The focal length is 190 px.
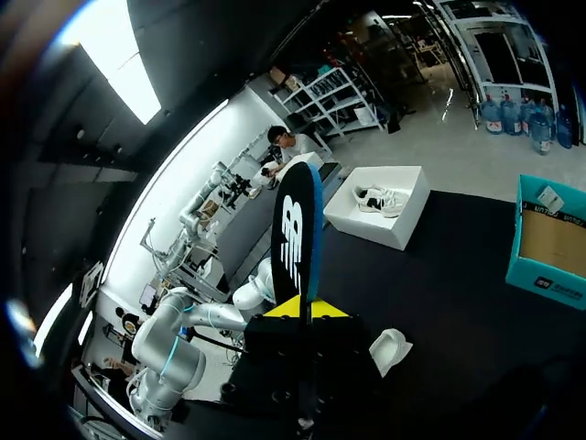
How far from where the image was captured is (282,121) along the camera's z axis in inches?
174.22

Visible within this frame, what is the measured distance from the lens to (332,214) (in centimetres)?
87.9

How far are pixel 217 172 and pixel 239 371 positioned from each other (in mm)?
1603

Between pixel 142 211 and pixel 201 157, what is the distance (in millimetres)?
1991

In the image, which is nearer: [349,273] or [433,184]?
[349,273]

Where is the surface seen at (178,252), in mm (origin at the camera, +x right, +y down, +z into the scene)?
(-1195, 249, 1486)

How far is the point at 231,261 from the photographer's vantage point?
1619 mm

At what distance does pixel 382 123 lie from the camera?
296.2 centimetres

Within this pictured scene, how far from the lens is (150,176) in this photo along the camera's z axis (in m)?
3.291

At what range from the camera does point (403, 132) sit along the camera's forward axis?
256.3 centimetres

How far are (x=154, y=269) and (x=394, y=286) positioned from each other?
539.6 cm

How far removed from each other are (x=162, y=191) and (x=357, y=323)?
16.107ft

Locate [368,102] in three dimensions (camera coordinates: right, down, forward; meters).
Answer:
(1.106, -2.214, 2.813)

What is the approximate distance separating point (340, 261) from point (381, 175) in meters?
0.427

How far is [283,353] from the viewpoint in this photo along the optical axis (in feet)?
0.238

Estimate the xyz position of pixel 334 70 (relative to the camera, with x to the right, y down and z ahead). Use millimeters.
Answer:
(461, -2580, 2402)

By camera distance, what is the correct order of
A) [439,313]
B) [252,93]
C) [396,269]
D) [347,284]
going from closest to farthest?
[439,313] → [396,269] → [347,284] → [252,93]

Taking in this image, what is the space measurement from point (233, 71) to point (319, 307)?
5572 mm

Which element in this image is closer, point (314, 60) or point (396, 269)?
point (396, 269)

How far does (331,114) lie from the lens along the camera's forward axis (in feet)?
12.911

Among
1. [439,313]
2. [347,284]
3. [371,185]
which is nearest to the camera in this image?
[439,313]

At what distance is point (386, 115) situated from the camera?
277.5cm

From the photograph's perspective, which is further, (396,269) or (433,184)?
(433,184)
